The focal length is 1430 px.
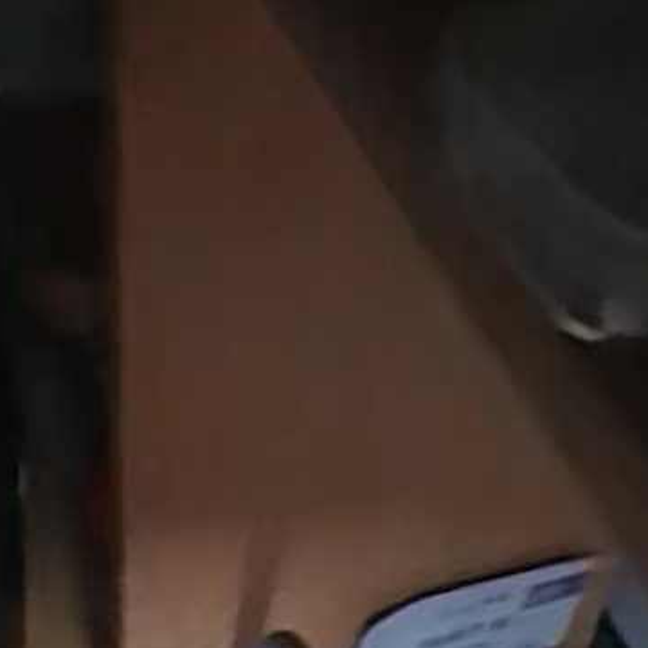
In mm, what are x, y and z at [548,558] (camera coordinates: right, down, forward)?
(96, 101, 631)

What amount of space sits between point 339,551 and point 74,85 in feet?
0.893

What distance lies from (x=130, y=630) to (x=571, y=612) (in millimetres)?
216

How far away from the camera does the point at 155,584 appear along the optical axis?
0.561 meters

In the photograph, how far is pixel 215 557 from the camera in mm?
558

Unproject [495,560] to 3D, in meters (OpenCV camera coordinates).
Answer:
(0.071, 0.098, 0.609)

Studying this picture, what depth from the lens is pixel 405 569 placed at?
0.594 meters

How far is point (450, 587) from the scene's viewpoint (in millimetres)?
623

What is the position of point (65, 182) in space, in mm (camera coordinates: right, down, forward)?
(-143, -79, 785)

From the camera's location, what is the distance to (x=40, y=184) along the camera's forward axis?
78.9cm

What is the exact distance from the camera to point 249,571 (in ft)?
1.867

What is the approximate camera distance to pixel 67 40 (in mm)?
645

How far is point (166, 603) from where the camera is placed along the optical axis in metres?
0.567

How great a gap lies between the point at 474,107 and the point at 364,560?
0.409 m

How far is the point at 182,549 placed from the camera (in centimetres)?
55.3
